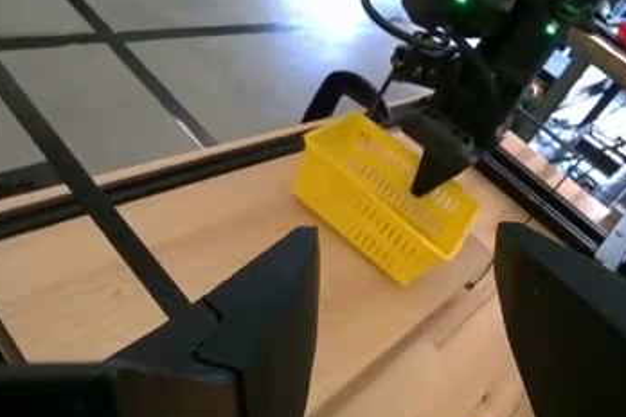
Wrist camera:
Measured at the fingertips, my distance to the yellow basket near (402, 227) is 0.36 metres.
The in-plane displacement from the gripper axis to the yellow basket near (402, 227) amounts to 0.03 metres right and 0.16 metres down.
